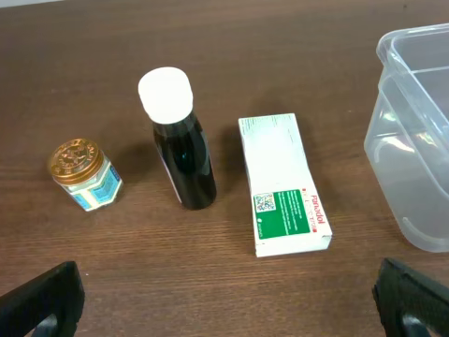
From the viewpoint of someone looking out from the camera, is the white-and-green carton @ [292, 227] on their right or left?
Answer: right
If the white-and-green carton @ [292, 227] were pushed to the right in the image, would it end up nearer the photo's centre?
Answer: no
